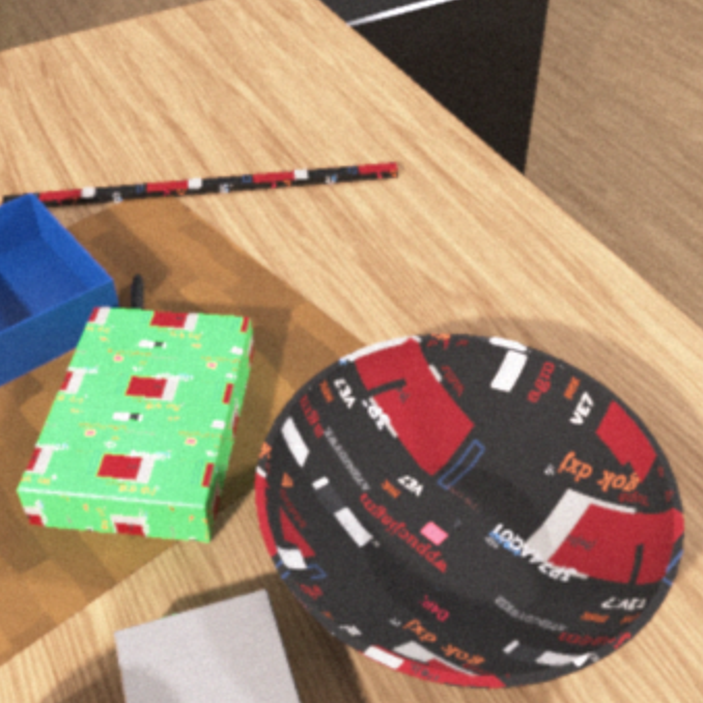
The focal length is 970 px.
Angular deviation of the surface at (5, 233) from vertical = 0 degrees
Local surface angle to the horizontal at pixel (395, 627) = 38 degrees
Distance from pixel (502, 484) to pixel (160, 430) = 17.8 cm
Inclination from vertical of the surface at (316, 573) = 46 degrees
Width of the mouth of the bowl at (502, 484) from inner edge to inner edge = 18.3 cm
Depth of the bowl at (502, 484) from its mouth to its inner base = 4.7 cm
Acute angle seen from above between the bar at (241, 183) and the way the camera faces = 83 degrees
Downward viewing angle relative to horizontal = 46 degrees
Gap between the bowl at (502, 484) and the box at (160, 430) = 3.1 cm
